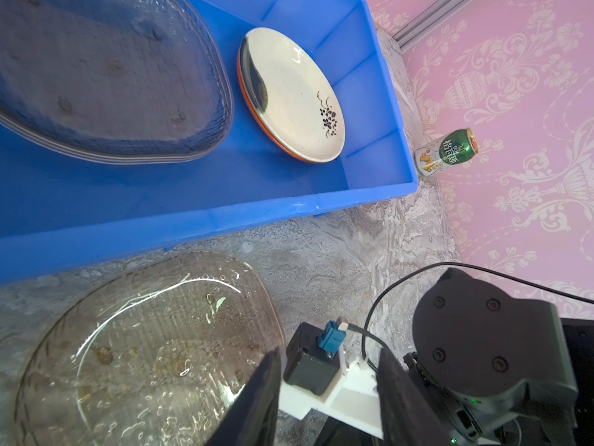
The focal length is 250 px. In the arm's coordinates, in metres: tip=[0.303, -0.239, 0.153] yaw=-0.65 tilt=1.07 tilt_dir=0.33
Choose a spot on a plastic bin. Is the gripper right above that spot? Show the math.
Plastic bin: at (69, 212)
Where the gripper would land: (193, 341)
Offset right in the picture ≈ -0.084 m
Offset up in the picture ≈ 0.072 m
Picture right, in the arm's axes = (cos(yaw), sin(yaw)) = (cos(-0.65), sin(-0.65)) = (0.796, -0.605)
Picture up, in the arm's axes = (-sin(yaw), cos(yaw)) = (0.605, 0.796)
Move = offset right * picture right + offset up * picture up = -0.084 * (0.796, -0.605) + 0.072 * (0.605, 0.796) = (-0.023, 0.108) m
Goal = tip + move = (0.303, -0.239) + (-0.023, 0.108) = (0.280, -0.131) m
Distance to move = sqrt((-0.023)^2 + 0.108^2) = 0.110 m
Lined up (within 0.02 m)? 0.110 >= 0.02, so no
